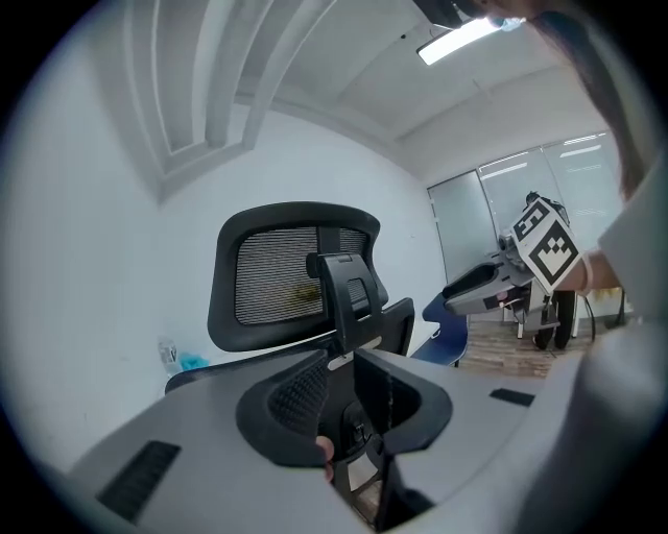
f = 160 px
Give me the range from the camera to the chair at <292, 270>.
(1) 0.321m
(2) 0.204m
2
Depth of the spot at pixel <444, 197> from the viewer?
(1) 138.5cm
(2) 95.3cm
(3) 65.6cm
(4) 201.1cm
4
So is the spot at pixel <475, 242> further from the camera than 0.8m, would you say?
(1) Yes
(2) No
1
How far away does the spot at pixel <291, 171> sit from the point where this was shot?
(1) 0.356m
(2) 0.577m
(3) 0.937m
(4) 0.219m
3
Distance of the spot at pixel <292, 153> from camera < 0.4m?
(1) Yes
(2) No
2
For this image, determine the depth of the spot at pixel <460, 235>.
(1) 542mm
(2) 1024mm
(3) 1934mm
3
